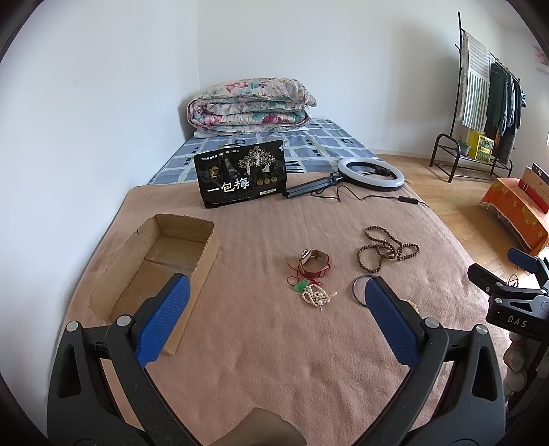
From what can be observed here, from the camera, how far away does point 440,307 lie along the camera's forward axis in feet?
0.917

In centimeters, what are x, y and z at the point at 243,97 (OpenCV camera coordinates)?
(-17.5, -64.6, 101.8)

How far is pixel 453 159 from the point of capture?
66.94 inches

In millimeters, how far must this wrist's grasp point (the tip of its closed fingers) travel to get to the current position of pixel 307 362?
210

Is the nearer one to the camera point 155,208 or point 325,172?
point 155,208

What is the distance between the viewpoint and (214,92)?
3.218 ft

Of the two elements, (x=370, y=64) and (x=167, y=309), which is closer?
(x=167, y=309)

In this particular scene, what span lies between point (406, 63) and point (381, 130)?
73.4cm

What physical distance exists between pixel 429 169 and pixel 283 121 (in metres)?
1.459

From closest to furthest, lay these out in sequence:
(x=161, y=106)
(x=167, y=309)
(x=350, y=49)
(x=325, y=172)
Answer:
(x=167, y=309) → (x=325, y=172) → (x=161, y=106) → (x=350, y=49)

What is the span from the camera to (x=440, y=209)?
3.556 ft

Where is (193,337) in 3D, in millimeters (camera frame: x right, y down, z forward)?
(-127, 188, 273)

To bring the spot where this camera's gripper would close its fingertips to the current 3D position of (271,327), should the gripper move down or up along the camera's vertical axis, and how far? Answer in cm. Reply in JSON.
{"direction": "down", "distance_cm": 13.4}

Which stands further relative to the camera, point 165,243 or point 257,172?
point 257,172

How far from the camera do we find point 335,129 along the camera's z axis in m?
1.290

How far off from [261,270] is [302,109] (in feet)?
3.374

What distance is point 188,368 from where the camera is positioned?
23.0 cm

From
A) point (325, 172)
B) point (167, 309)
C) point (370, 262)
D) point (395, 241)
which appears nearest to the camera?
point (167, 309)

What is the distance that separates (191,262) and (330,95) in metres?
1.626

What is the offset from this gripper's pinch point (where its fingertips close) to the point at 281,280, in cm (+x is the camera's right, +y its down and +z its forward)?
(1.2, 7.8, 23.5)

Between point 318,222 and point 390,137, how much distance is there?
1.725m

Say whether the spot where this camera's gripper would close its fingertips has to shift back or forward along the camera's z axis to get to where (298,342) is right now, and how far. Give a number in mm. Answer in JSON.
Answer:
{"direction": "forward", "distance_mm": 140}

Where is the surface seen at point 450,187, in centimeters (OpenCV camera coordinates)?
(147.5, -24.4, 132.0)

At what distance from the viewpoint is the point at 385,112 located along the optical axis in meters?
1.537

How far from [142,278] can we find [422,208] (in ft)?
2.469

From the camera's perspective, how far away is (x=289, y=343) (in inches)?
10.59

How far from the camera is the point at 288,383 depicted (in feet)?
0.719
